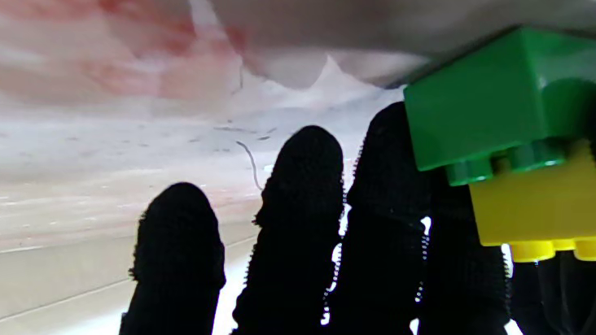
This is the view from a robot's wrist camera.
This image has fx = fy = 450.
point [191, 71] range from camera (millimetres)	77
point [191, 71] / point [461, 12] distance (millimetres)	44
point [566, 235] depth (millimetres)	81
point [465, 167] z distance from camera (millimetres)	87
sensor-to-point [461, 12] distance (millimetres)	67
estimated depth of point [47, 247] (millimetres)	432
